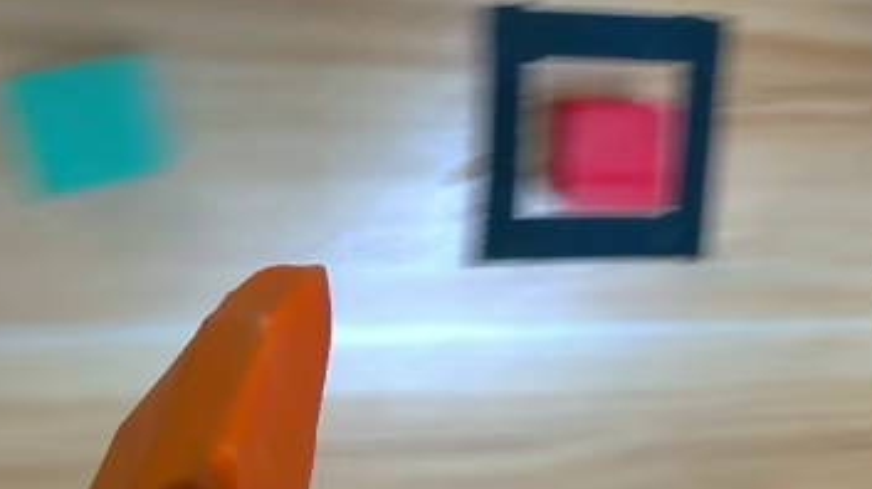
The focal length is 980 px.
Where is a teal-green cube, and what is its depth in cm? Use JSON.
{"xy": [90, 122], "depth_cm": 31.4}
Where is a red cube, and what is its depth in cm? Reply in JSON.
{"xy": [611, 146], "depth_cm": 35.9}
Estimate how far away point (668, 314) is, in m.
0.42
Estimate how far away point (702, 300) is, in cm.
42.1
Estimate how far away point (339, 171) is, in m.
0.38
